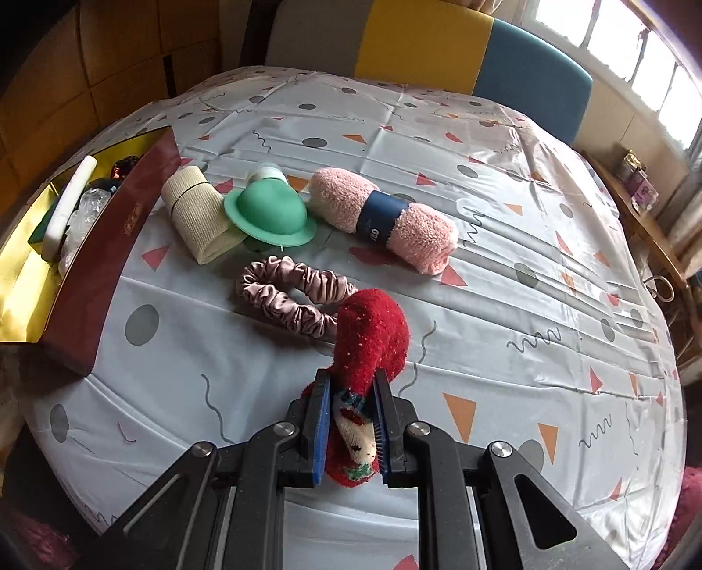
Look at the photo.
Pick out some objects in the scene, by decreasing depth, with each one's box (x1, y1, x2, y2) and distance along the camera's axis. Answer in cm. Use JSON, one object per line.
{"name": "pink rolled towel", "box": [308, 167, 458, 275], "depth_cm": 18.1}
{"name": "beige bandage roll", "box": [161, 166, 247, 264], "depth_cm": 17.5}
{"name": "green silicone object", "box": [224, 178, 316, 247], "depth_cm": 17.3}
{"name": "pink satin scrunchie headband", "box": [236, 256, 358, 338], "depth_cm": 16.3}

